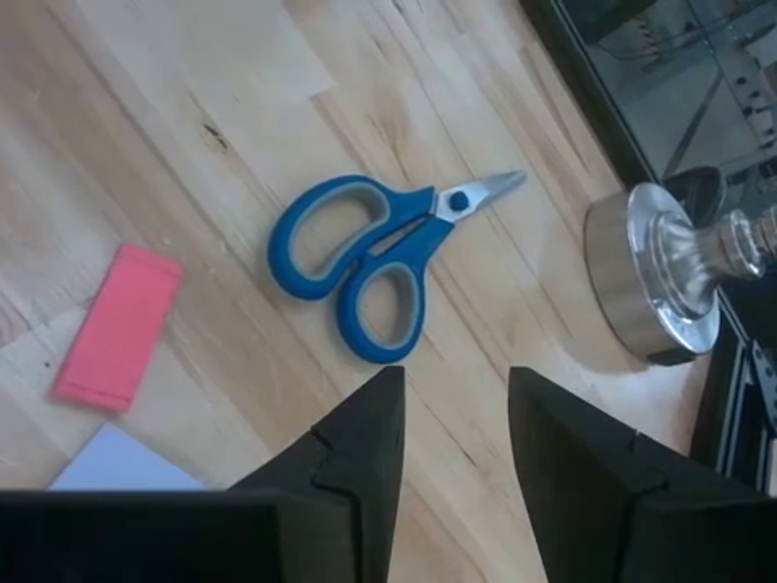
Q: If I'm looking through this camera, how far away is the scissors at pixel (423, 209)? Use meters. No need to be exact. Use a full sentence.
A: The range from the camera to the scissors at pixel (423, 209) is 0.24 m.
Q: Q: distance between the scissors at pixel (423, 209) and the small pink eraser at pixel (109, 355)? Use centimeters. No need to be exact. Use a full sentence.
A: The scissors at pixel (423, 209) and the small pink eraser at pixel (109, 355) are 14 cm apart.
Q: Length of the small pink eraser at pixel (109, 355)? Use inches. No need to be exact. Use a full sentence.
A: The estimated length of the small pink eraser at pixel (109, 355) is 2 in.
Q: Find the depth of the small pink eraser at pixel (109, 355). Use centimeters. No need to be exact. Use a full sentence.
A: Measured from the camera, the small pink eraser at pixel (109, 355) is 15 cm away.
